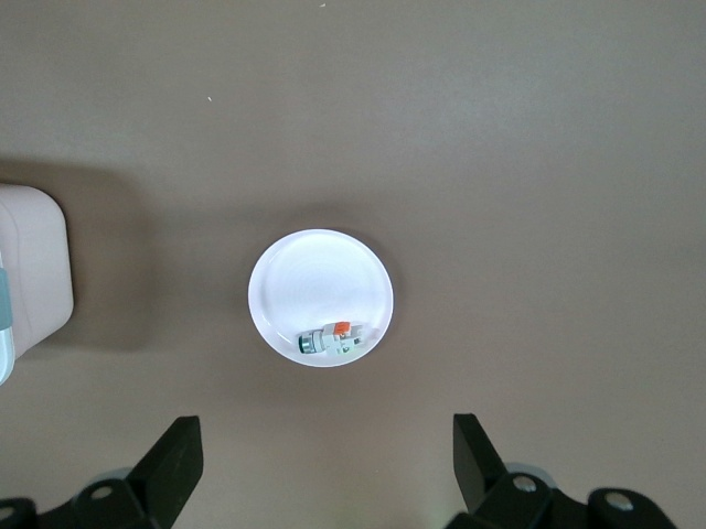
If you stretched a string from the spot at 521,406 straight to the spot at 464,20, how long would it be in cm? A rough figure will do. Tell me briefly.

About 49cm apart.

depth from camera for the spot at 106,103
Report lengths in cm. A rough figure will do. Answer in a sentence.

The depth is 51cm.

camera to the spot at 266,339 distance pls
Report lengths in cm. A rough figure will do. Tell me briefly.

Close to 55cm.

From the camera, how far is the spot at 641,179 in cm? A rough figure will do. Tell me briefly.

Around 49cm.

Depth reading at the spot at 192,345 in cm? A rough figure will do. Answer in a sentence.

Its depth is about 59cm.

